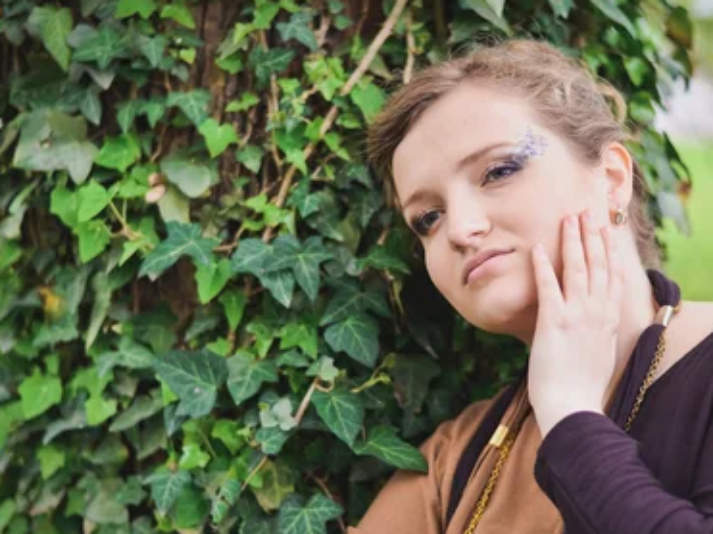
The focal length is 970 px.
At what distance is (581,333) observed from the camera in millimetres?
1598

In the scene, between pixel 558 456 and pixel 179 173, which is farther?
pixel 179 173

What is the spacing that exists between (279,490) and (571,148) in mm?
948

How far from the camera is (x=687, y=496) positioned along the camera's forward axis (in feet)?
4.81

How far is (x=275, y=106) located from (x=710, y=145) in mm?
2942

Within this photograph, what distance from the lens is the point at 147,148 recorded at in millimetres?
2174

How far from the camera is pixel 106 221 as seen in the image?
7.18 feet

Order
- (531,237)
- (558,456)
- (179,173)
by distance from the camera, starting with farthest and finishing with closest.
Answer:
(179,173), (531,237), (558,456)

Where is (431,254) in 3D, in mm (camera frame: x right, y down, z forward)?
(145, -24, 1871)

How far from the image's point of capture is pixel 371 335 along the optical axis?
6.88 ft

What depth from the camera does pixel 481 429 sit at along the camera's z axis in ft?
6.45

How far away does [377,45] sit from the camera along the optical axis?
2154 millimetres

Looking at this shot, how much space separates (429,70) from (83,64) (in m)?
0.78

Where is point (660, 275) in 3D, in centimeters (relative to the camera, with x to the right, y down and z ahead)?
(58, 2, 182)

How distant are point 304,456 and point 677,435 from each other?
0.90 m

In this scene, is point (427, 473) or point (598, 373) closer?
point (598, 373)

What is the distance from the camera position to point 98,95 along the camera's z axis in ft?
7.20

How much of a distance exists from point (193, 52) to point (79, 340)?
721 mm

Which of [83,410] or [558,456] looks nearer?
[558,456]

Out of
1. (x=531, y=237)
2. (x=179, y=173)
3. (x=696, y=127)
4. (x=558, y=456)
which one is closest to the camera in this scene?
(x=558, y=456)

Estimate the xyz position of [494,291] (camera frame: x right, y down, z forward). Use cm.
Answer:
(25, 4, 173)

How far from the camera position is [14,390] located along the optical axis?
239 centimetres

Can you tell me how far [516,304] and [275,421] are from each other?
62cm
